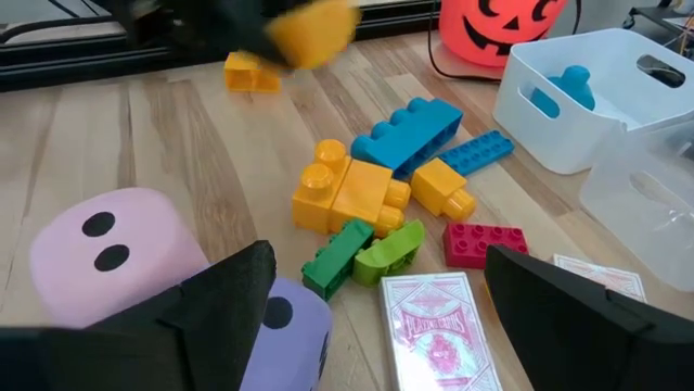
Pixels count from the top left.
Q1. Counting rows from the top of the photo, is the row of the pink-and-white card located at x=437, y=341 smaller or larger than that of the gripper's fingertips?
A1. Larger.

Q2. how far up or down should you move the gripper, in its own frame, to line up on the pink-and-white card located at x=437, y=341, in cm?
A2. Down: 11.7 cm.

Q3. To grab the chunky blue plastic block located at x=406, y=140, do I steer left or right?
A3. Right.

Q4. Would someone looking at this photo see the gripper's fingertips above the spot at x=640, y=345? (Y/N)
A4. Y.

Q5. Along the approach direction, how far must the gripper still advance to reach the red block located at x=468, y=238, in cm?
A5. About 16.5 cm.

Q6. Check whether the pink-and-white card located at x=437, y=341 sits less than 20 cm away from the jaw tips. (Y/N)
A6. Y.

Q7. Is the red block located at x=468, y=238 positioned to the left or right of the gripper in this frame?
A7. Right.

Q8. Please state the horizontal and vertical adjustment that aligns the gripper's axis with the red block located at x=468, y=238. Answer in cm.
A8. Right: 8.9 cm, then down: 7.8 cm.

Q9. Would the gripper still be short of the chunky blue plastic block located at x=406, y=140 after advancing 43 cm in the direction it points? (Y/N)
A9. N.

